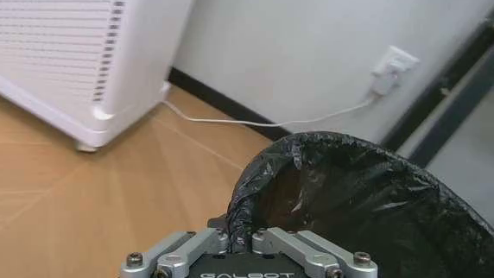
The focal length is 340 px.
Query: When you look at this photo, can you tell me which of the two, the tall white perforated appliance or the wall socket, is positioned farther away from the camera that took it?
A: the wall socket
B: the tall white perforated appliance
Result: A
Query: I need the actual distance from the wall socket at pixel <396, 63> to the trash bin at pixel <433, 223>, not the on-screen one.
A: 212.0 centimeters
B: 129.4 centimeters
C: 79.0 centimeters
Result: C
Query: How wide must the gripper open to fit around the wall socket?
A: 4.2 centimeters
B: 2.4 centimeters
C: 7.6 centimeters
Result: C
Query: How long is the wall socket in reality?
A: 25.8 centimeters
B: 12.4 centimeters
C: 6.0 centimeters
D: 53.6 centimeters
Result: B
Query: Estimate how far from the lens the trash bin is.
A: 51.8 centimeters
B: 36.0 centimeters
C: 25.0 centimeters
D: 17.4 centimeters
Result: C
